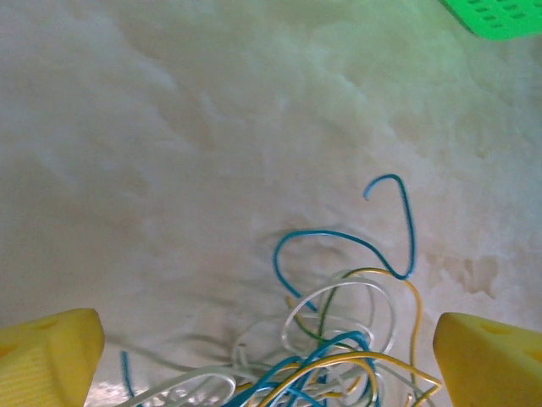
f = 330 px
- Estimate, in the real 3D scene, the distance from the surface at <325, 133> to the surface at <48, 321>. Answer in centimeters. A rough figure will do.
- 12 cm
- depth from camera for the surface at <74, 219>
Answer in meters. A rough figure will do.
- 0.11 m
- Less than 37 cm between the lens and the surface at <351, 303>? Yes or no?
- Yes
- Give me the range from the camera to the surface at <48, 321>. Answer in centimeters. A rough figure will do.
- 8 cm
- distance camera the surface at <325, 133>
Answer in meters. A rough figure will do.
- 0.15 m
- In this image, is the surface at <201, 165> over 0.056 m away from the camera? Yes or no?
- Yes
